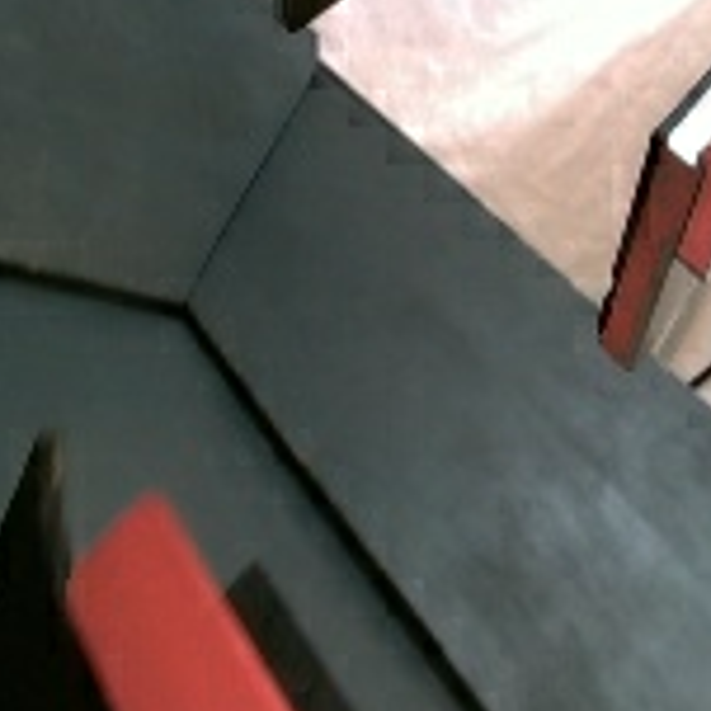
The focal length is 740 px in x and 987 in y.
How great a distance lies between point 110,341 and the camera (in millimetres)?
415

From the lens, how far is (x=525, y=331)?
461mm

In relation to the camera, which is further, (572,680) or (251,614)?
(572,680)

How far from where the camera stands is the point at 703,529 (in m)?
0.386

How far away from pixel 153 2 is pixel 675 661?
0.421 metres

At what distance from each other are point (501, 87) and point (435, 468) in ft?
1.027

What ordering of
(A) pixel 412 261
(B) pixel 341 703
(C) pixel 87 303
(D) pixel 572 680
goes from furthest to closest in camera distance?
(A) pixel 412 261 → (C) pixel 87 303 → (D) pixel 572 680 → (B) pixel 341 703

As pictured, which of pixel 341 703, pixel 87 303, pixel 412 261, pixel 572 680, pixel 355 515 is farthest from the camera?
pixel 412 261

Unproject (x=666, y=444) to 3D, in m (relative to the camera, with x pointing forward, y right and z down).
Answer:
(0.414, 0.178, 0.039)

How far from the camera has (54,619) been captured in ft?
0.561

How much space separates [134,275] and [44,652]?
0.984ft

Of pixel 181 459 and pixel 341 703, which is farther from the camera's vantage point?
pixel 181 459

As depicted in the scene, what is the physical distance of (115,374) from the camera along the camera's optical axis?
0.391 m

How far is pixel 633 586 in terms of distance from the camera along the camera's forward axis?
0.373 meters

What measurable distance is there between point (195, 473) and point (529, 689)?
178 millimetres

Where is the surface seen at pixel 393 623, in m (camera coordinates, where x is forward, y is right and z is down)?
(0.378, 0.020, 0.101)

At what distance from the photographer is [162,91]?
18.84 inches

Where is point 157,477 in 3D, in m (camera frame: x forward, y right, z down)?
(0.349, -0.090, 0.041)

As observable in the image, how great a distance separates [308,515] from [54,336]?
0.484 ft

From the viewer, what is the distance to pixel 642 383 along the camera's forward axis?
1.432ft

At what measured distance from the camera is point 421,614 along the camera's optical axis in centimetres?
37.1

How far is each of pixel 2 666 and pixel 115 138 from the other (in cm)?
31.2

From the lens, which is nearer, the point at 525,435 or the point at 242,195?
the point at 525,435
